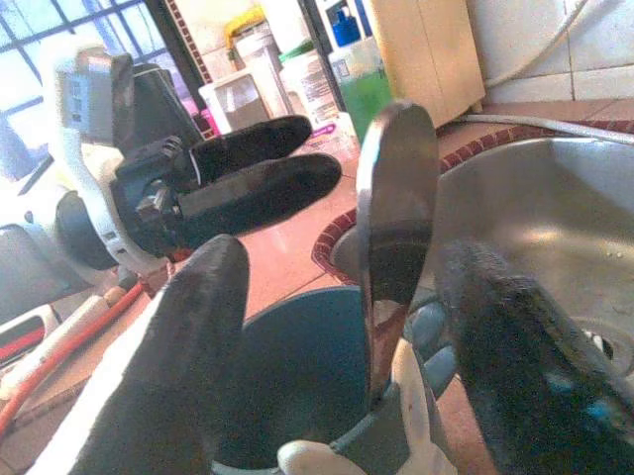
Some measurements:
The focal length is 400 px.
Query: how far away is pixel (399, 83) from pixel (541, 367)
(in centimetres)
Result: 52.2 cm
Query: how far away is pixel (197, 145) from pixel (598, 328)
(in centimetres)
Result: 42.3 cm
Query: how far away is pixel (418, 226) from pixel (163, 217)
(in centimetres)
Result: 13.3 cm
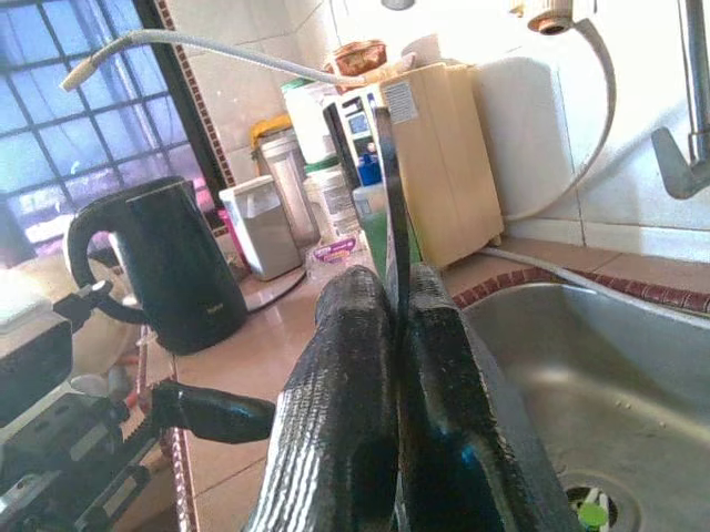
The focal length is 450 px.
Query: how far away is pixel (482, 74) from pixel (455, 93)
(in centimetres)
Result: 7.1 cm
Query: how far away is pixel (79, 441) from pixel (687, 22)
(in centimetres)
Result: 52.5 cm
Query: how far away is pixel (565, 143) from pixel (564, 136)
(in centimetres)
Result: 0.9 cm
